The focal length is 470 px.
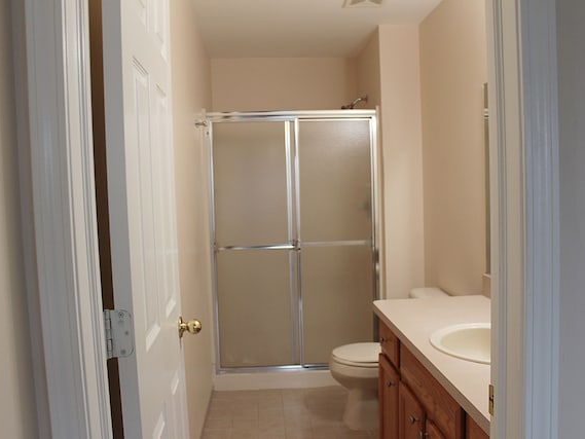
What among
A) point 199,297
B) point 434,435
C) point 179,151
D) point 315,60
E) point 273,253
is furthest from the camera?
point 315,60

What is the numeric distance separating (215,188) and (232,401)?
147 cm

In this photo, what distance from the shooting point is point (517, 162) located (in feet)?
2.54

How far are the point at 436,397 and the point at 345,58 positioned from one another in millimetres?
3211

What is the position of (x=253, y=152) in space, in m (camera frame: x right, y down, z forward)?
(-0.28, -0.47, 3.36)

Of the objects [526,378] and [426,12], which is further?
[426,12]

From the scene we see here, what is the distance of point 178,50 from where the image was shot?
2.25m

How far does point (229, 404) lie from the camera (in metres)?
3.18

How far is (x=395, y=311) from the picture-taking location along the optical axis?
2130 millimetres

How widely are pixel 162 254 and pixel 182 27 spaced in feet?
5.17

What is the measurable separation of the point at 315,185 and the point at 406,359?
69.4 inches

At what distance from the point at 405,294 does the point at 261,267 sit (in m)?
1.03

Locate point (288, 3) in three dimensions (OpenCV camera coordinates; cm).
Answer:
(-2, -126, 277)

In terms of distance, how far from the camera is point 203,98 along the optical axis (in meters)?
3.31

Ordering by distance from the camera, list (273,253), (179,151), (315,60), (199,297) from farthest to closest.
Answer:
1. (315,60)
2. (273,253)
3. (199,297)
4. (179,151)

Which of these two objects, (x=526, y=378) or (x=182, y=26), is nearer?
(x=526, y=378)

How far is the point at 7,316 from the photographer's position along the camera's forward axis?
674 mm

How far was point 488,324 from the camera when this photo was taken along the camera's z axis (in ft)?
6.05

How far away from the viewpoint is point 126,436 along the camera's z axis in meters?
0.94

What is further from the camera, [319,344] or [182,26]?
[319,344]

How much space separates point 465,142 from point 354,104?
1.17 meters

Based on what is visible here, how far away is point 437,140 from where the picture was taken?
2951mm

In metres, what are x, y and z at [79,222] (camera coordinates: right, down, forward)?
(-0.34, 0.00, 0.74)
